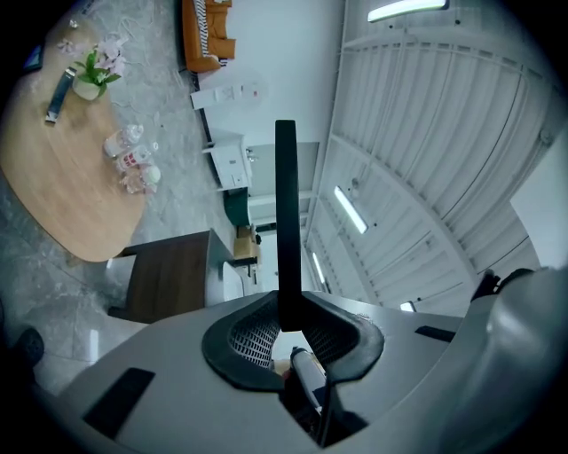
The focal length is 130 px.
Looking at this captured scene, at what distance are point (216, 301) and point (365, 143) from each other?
2925 millimetres

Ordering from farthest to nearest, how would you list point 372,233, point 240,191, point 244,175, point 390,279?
point 240,191
point 244,175
point 372,233
point 390,279

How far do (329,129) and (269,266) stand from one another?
15.615 feet

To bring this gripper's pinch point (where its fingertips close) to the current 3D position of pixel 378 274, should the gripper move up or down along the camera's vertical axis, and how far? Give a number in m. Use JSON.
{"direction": "down", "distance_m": 0.898}

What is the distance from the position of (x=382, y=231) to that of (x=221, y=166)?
10.746 ft

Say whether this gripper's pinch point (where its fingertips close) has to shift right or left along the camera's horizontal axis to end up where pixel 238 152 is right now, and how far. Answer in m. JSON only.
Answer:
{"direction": "left", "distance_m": 0.944}

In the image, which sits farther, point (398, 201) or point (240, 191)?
point (240, 191)

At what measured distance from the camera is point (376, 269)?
7.511 feet

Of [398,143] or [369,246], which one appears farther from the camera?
[369,246]

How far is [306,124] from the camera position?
8.351 feet

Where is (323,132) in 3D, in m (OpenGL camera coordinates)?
(0.854, 2.205, -2.754)

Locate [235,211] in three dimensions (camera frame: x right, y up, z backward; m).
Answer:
(-1.288, 0.351, -3.216)

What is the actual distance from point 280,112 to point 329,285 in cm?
501.9

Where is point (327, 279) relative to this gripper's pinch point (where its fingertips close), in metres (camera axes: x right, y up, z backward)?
(1.362, -1.827, -4.248)

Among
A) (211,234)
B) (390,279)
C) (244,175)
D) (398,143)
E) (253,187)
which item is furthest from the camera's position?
(253,187)

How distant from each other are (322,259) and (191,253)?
4.561m

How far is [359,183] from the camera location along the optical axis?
7.270ft

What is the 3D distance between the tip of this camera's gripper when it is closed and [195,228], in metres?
2.074

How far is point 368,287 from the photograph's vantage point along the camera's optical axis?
2.397 metres

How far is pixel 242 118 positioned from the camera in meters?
2.179

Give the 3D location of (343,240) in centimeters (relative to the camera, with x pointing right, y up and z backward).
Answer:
(139.1, -37.6, -315.2)

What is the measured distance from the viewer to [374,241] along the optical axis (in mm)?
2306

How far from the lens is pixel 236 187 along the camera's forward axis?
2.899 metres

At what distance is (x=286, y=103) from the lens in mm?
2117

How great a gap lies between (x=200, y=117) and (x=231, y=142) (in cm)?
81.9

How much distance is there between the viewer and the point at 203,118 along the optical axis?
195.6cm
